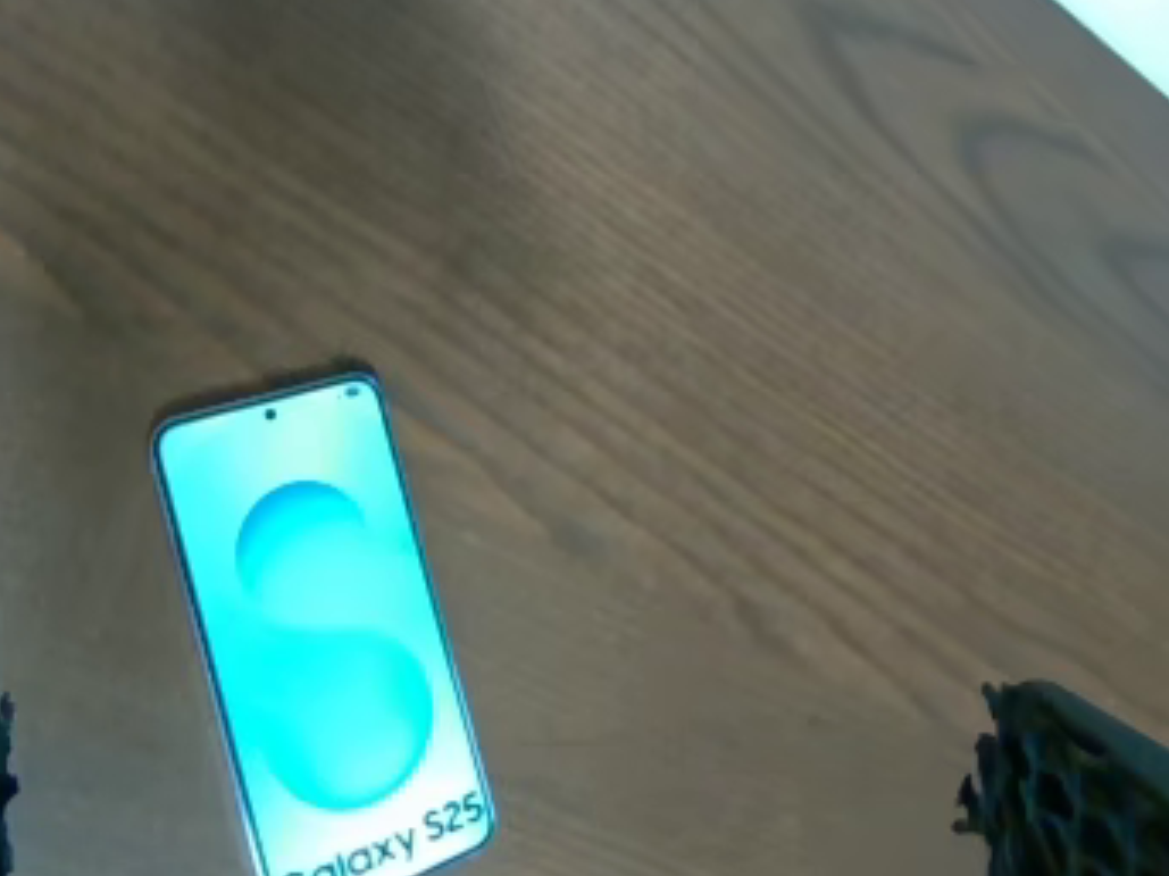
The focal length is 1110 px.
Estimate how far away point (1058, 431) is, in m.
0.488
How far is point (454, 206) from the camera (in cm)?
36.8
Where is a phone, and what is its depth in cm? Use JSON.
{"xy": [294, 536], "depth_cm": 31.6}
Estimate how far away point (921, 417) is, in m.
0.451
